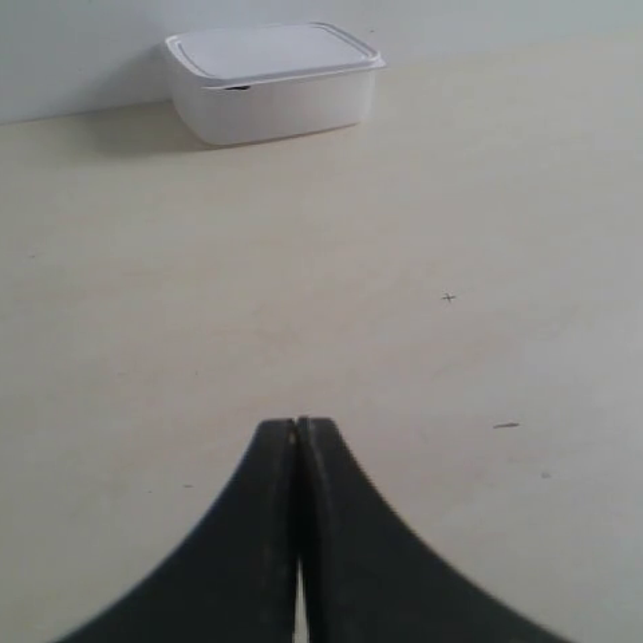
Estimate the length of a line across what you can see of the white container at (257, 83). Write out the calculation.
Physical size ≈ 18.9 cm
Edge pixels: (172, 92), (374, 70)
Apparent size = √((374 − 172)² + (92 − 70)²) = 203 px
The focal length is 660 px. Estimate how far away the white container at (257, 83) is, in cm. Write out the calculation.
Depth = focal length × physical size ÷ apparent size = 660 × 18.9 ÷ 203 = 61.4 cm
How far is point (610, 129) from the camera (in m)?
0.653
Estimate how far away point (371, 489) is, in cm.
9.1
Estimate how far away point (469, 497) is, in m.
0.309
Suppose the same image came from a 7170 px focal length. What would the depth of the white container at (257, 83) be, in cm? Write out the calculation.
Depth = focal length × physical size ÷ apparent size = 7170 × 18.9 ÷ 203 = 667.6 cm
